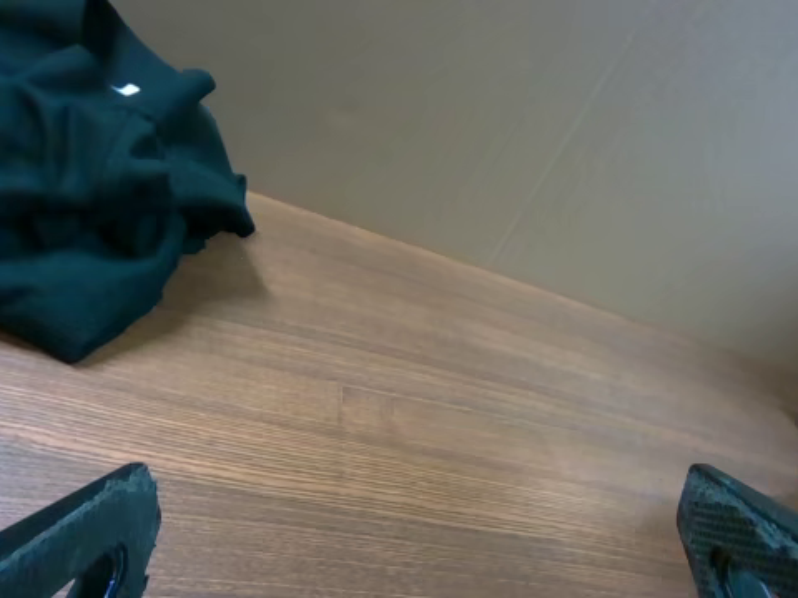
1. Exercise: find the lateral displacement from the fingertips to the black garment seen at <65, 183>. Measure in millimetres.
Laterally, the black garment seen at <65, 183> lies away from the gripper tips by 201 mm left.
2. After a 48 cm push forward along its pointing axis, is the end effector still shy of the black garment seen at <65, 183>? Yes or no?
No.
